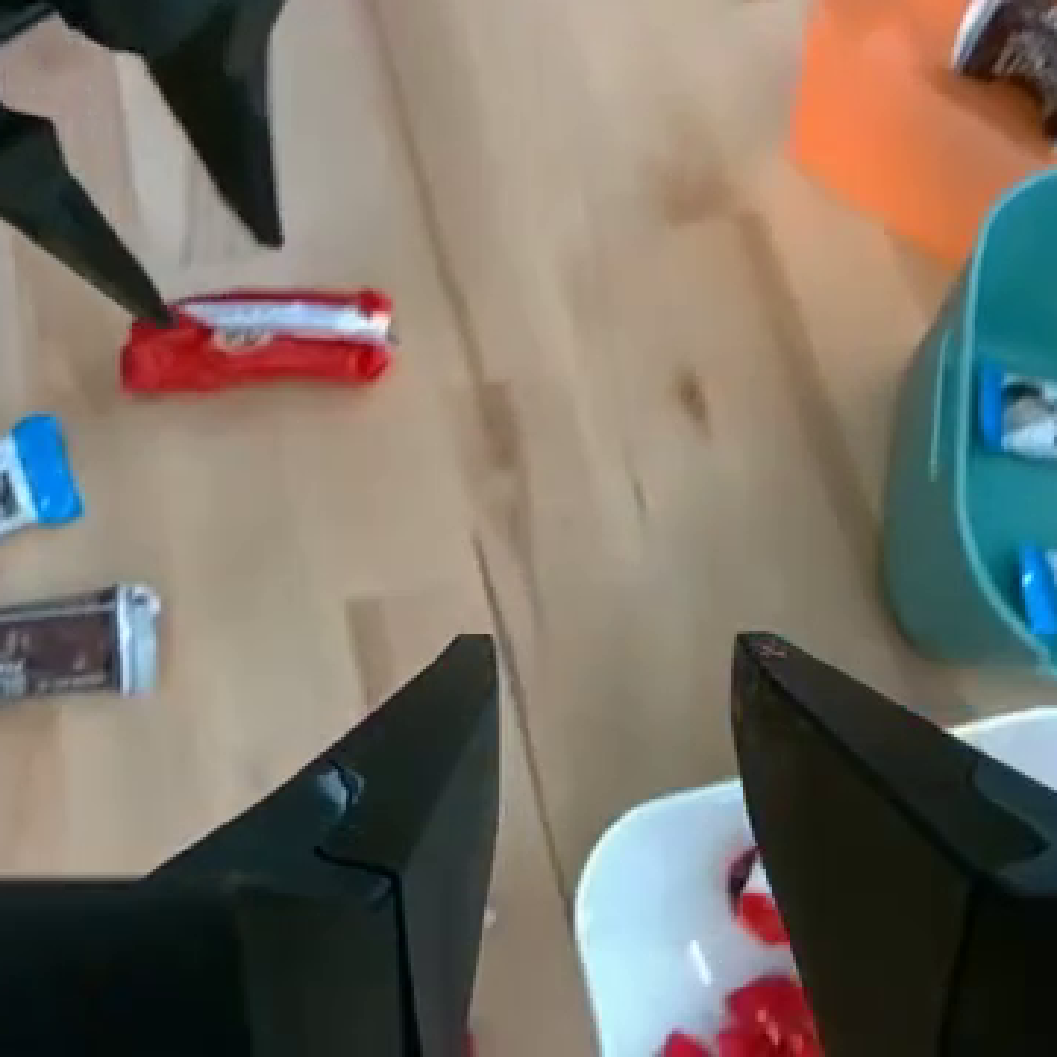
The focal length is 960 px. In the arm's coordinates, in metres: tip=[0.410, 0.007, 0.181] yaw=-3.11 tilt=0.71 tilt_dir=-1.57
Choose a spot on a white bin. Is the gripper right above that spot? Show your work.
White bin: at (644, 855)
Going straight down, the gripper lands at: (567, 801)
Gap right in the picture ~ 0.023 m
Gap up in the picture ~ -0.016 m
Picture right, in the arm's axes = (cos(yaw), sin(yaw)) = (cos(-3.11), sin(-3.11)) = (-1.000, -0.032)
Picture up, in the arm's axes = (-sin(yaw), cos(yaw)) = (0.032, -1.000)
Move = gap right * picture right + gap up * picture up = 0.023 * (-1.000, -0.032) + (-0.016) * (0.032, -1.000) = (-0.024, 0.015) m
Goal = tip + move = (0.410, 0.007) + (-0.024, 0.015) = (0.386, 0.022) m
Distance to move = sqrt((-0.024)**2 + 0.015**2) = 0.028 m
Lined up (within 0.02 m)? 0.028 >= 0.02, so no
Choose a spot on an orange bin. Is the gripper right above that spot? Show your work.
Orange bin: at (879, 133)
Going straight down, the gripper lands at: (567, 801)
Gap right in the picture ~ 0.106 m
Gap up in the picture ~ 0.215 m
Picture right, in the arm's axes = (cos(yaw), sin(yaw)) = (cos(-3.11), sin(-3.11)) = (-1.000, -0.032)
Picture up, in the arm's axes = (-sin(yaw), cos(yaw)) = (0.032, -1.000)
Move = gap right * picture right + gap up * picture up = 0.106 * (-1.000, -0.032) + 0.215 * (0.032, -1.000) = (-0.099, -0.218) m
Goal = tip + move = (0.410, 0.007) + (-0.099, -0.218) = (0.311, -0.211) m
Distance to move = sqrt((-0.099)**2 + (-0.218)**2) = 0.239 m
Lined up (within 0.02 m)? 0.239 >= 0.02, so no
